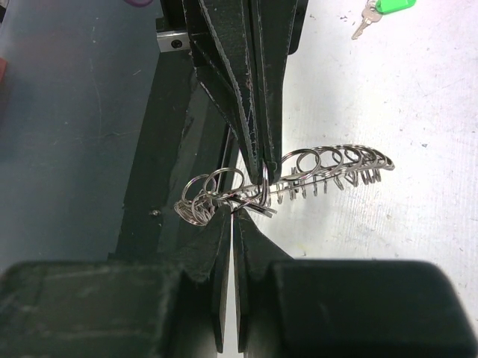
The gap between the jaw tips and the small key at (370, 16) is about 0.373 m.
